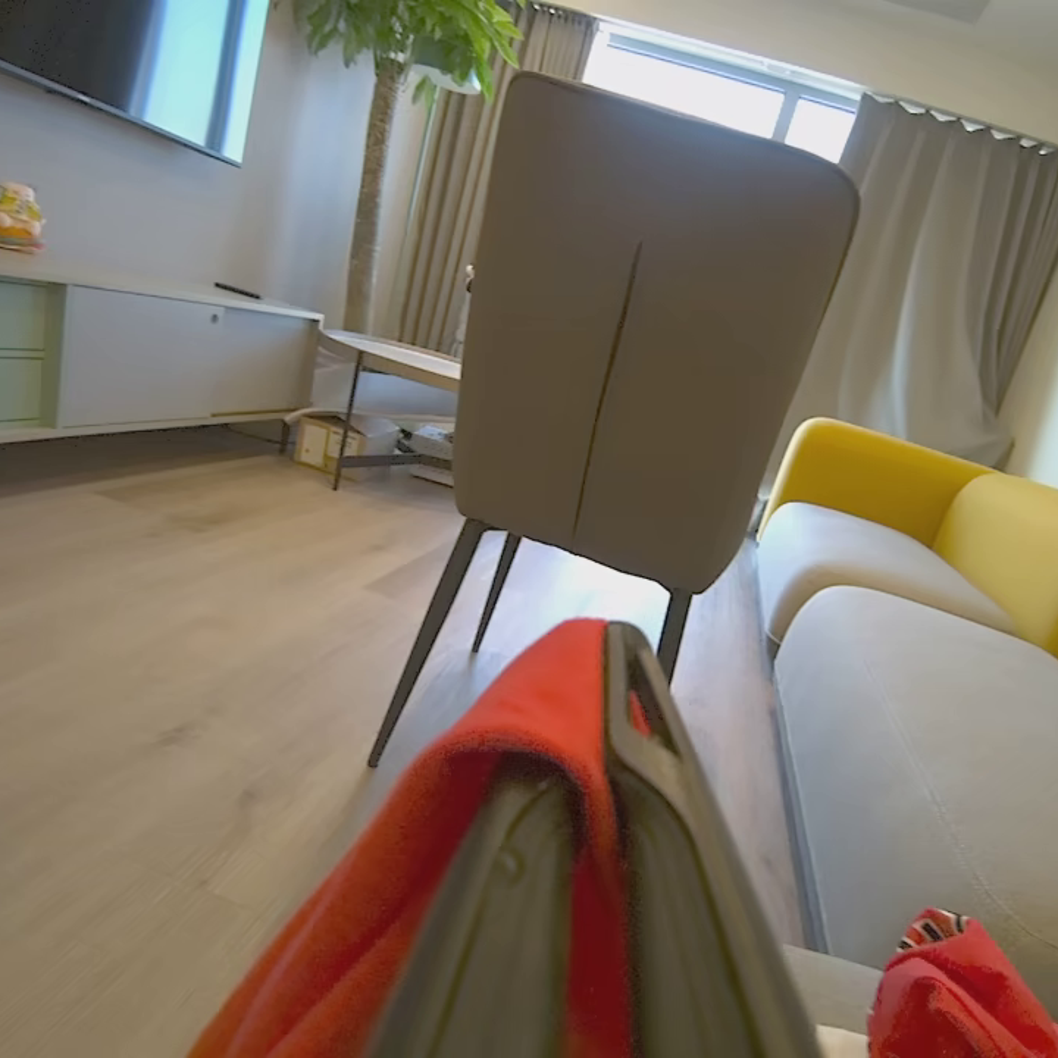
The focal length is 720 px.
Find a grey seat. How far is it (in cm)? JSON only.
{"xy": [663, 240], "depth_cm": 74.5}
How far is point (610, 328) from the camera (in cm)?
78.9
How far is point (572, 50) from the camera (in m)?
3.292
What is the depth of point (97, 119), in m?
1.832
